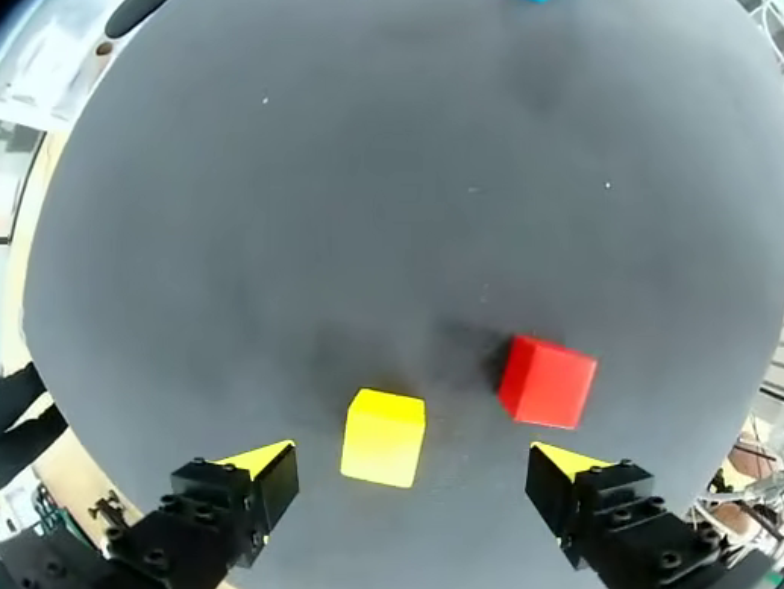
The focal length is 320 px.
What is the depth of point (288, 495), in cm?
9.7
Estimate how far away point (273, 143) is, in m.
0.132
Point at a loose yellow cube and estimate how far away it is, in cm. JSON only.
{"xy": [382, 437], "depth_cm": 11.7}
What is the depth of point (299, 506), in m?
0.157
